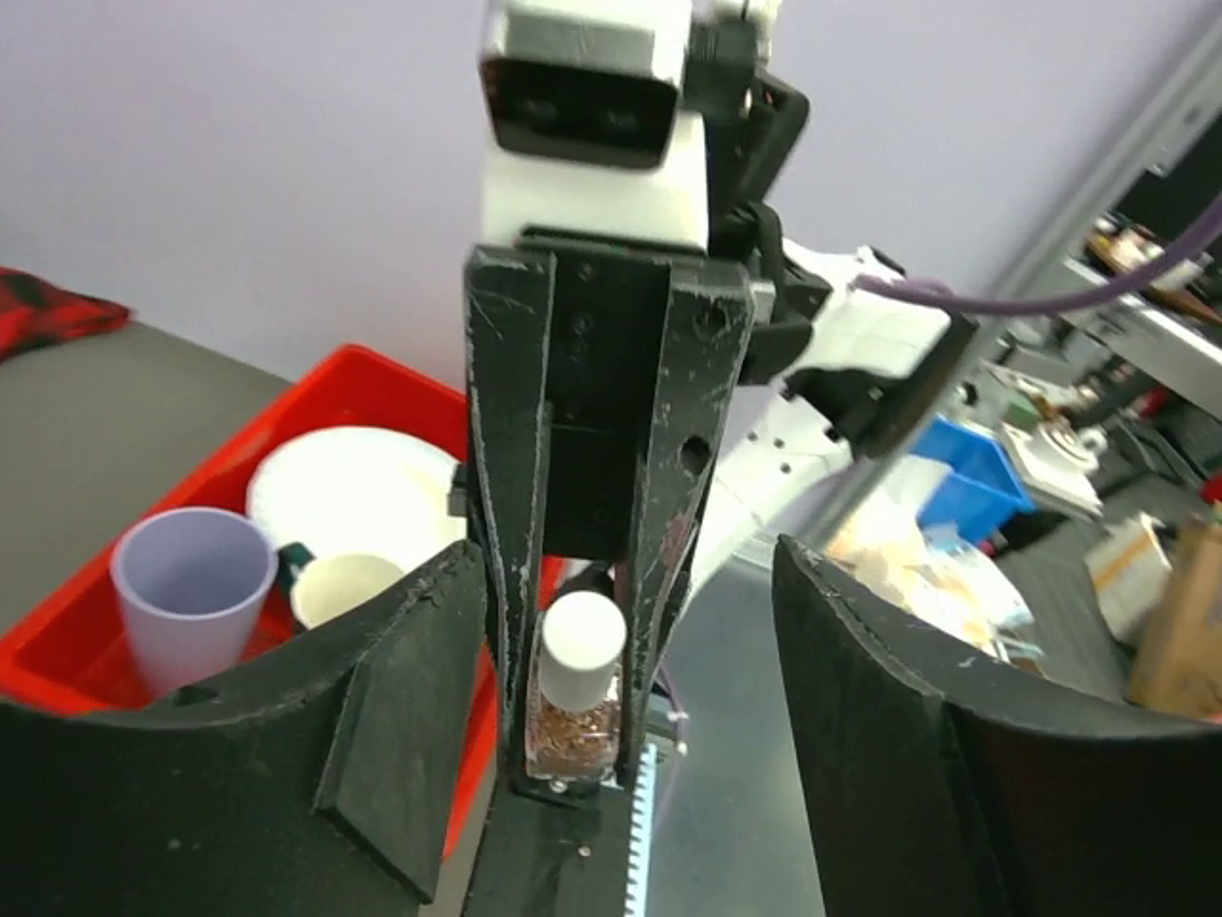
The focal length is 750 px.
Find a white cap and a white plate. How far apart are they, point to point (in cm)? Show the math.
White cap: pixel (583, 621), depth ≈ 14.4 cm
White plate: pixel (340, 488), depth ≈ 68.2 cm
Offset in the image plane ≈ 24.9 cm
Depth offset = 68.2 - 14.4 = 53.8 cm
Total distance = sqrt(offset in the image plane^2 + depth offset^2) = sqrt(24.9^2 + 53.8^2) = 59.3 cm
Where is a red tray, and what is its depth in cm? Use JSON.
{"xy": [65, 660], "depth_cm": 47.5}
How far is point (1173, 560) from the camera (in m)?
2.656
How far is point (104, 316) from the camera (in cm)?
73.7
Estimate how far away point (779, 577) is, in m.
0.134
